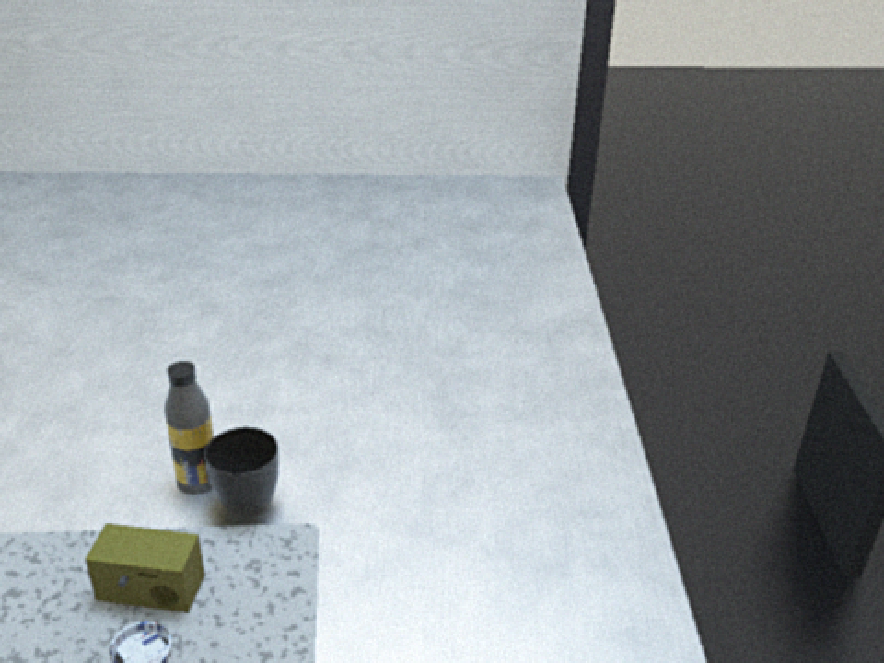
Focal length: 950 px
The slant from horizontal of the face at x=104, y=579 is 90°.
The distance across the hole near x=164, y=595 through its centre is 3 centimeters.
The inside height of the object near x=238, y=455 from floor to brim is 7 centimeters.
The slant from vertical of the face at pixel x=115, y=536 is 90°.
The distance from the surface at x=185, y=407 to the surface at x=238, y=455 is 10 centimeters.
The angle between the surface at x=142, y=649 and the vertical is 90°.
